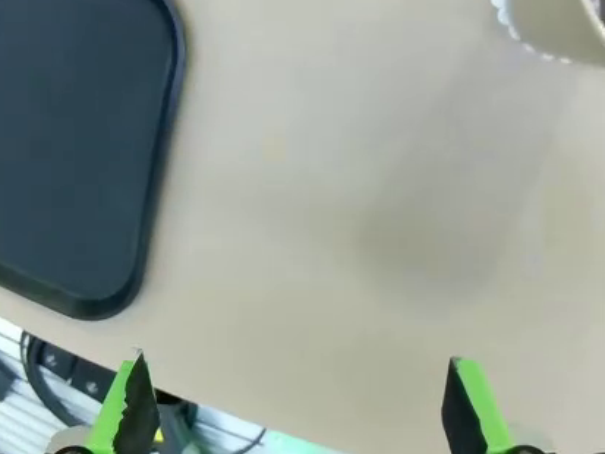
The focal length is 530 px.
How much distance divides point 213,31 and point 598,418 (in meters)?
0.41

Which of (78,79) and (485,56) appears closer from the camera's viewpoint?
(485,56)

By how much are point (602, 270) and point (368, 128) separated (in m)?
0.19

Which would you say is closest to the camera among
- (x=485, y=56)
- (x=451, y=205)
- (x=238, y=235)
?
(x=485, y=56)

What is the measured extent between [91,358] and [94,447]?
354mm

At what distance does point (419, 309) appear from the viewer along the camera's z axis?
0.36m

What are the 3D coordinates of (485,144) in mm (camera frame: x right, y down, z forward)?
(116, -52, 320)

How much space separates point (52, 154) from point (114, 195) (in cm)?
6.1

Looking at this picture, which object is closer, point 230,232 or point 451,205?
point 451,205

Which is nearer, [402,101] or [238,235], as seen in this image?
[402,101]

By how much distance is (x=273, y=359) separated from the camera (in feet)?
1.28

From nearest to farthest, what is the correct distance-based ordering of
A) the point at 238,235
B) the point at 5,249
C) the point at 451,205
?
the point at 451,205, the point at 238,235, the point at 5,249

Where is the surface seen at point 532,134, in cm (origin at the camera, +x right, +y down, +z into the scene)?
(14.6, -5.9, 31.3)

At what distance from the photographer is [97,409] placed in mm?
628

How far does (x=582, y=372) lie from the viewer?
1.174 ft

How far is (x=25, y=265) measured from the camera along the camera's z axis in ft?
1.31

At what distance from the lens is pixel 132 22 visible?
326mm

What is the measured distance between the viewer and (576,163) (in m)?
0.31

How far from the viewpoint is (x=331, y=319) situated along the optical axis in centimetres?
37.3

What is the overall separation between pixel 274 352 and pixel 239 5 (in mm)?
246

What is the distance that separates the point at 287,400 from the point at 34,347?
378mm

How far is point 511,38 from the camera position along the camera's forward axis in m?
0.30

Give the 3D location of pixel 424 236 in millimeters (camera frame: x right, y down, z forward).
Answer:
(80, 6, 344)
